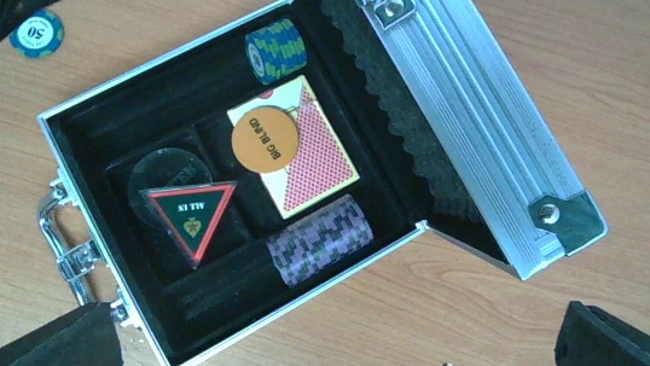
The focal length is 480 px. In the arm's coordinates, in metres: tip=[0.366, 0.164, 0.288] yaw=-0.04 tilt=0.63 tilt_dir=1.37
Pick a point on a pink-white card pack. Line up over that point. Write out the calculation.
Pink-white card pack: pixel (315, 173)
Going straight down, the gripper lands at: (301, 268)
Offset right in the image ≈ 0.010 m
Offset up in the image ≈ 0.068 m
Image right, in the arm's axes = (cos(yaw), sin(yaw)) = (cos(-0.04), sin(-0.04)) = (0.999, -0.040)
Image up, in the arm's axes = (-sin(yaw), cos(yaw)) = (0.040, 0.999)
Move = offset right * image right + offset up * image up = 0.010 * (0.999, -0.040) + 0.068 * (0.040, 0.999) = (0.013, 0.068) m
Target = tip + move = (0.366, 0.164) + (0.013, 0.068) = (0.379, 0.232) m
Distance to move = sqrt(0.013^2 + 0.068^2) = 0.069 m
Already lined up (within 0.02 m)? 0.069 >= 0.02, so no
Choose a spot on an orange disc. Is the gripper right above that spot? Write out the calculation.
Orange disc: pixel (263, 141)
Going straight down, the gripper lands at: (301, 268)
Offset right in the image ≈ -0.029 m
Offset up in the image ≈ 0.090 m
Image right, in the arm's axes = (cos(yaw), sin(yaw)) = (cos(-0.04), sin(-0.04)) = (0.999, -0.040)
Image up, in the arm's axes = (-sin(yaw), cos(yaw)) = (0.040, 0.999)
Move = offset right * image right + offset up * image up = -0.029 * (0.999, -0.040) + 0.090 * (0.040, 0.999) = (-0.025, 0.091) m
Target = tip + move = (0.366, 0.164) + (-0.025, 0.091) = (0.341, 0.255) m
Distance to move = sqrt((-0.025)^2 + 0.091^2) = 0.094 m
Lined up (within 0.02 m)? 0.094 >= 0.02, so no
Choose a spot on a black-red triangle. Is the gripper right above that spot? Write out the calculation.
Black-red triangle: pixel (192, 211)
Going straight down, the gripper lands at: (301, 268)
Offset right in the image ≈ -0.079 m
Offset up in the image ≈ 0.039 m
Image right, in the arm's axes = (cos(yaw), sin(yaw)) = (cos(-0.04), sin(-0.04)) = (0.999, -0.040)
Image up, in the arm's axes = (-sin(yaw), cos(yaw)) = (0.040, 0.999)
Move = offset right * image right + offset up * image up = -0.079 * (0.999, -0.040) + 0.039 * (0.040, 0.999) = (-0.077, 0.042) m
Target = tip + move = (0.366, 0.164) + (-0.077, 0.042) = (0.289, 0.206) m
Distance to move = sqrt((-0.077)^2 + 0.042^2) = 0.088 m
Lined up (within 0.02 m)? 0.088 >= 0.02, so no
